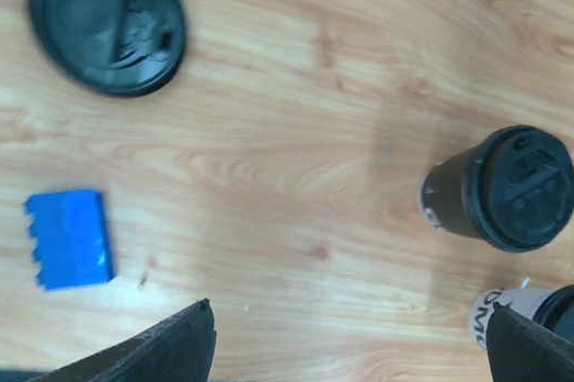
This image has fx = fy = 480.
Q1. Planning a pinch grasp on the cup near (495, 194): how wide is it? (in cm) Roughly is fine.
A1. It's about 10cm across.

Q2. Range to the cup near (495, 194)? (in cm) Roughly is fine.
A2. The camera is 32cm from the cup near (495, 194).

